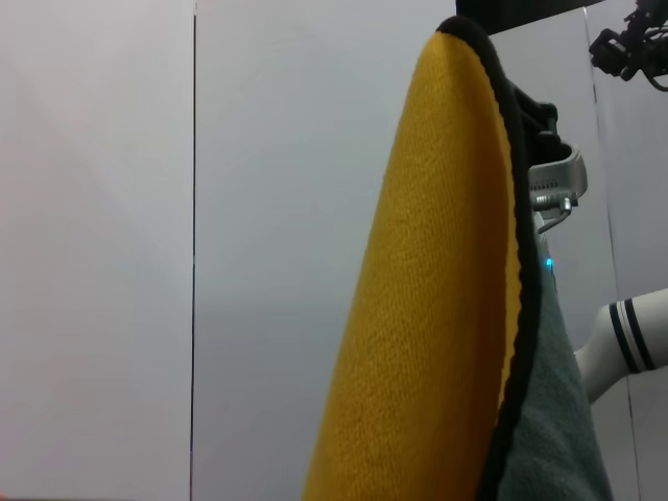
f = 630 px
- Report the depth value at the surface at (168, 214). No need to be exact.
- 84 centimeters
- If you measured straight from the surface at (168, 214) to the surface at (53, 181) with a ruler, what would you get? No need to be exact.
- 20 centimeters
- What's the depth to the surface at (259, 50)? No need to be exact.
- 92 centimeters
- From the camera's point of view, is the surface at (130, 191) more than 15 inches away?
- Yes
